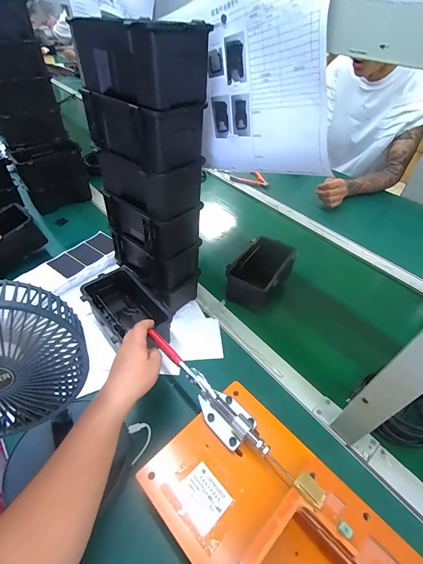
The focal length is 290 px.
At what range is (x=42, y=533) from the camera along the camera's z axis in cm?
29.5

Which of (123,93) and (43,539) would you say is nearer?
(43,539)

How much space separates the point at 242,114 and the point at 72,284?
488 millimetres

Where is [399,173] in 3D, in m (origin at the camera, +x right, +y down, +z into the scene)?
(0.663, -0.384, 1.033)

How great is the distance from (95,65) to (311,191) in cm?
78.7

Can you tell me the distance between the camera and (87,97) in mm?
406

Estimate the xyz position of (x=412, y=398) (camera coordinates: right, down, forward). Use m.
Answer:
(0.224, 0.129, 0.326)

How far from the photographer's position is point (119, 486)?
404 mm

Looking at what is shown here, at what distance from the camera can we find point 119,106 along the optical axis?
38.6cm

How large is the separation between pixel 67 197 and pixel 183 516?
0.870 metres

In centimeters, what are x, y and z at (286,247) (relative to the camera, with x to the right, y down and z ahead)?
(17.5, -8.0, 68.2)

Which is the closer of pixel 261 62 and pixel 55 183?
pixel 261 62

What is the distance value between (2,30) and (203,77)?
669mm

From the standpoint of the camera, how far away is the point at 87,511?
12.53 inches

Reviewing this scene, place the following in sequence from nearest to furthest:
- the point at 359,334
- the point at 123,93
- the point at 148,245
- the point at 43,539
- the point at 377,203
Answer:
the point at 43,539 < the point at 123,93 < the point at 148,245 < the point at 359,334 < the point at 377,203

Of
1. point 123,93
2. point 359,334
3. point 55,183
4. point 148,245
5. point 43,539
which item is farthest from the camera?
point 55,183

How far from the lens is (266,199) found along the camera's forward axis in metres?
0.967

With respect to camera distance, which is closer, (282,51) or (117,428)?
(282,51)

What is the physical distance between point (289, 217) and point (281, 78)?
62.3 centimetres

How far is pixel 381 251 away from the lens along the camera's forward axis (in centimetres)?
86.4

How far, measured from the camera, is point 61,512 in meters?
0.306

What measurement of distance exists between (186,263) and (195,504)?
0.360m

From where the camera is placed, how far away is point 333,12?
0.855 ft
